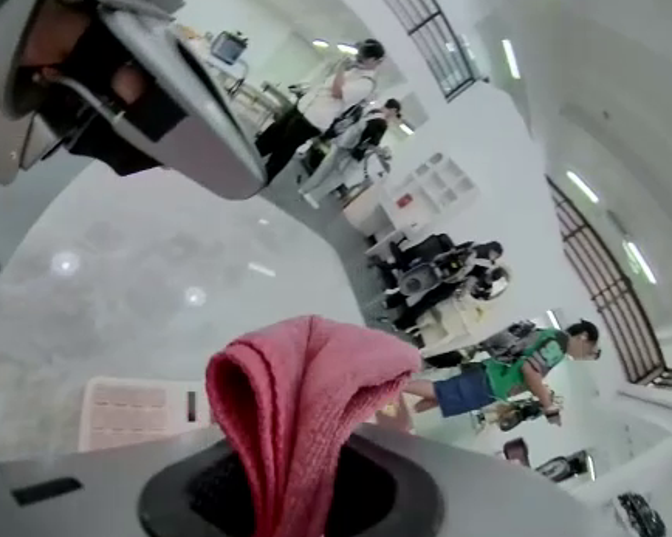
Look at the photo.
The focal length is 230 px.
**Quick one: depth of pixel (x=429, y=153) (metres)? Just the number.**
3.633

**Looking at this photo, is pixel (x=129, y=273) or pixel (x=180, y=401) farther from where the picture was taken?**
pixel (x=129, y=273)

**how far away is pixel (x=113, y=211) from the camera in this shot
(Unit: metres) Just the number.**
0.230

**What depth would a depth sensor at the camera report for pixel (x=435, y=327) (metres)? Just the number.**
2.847

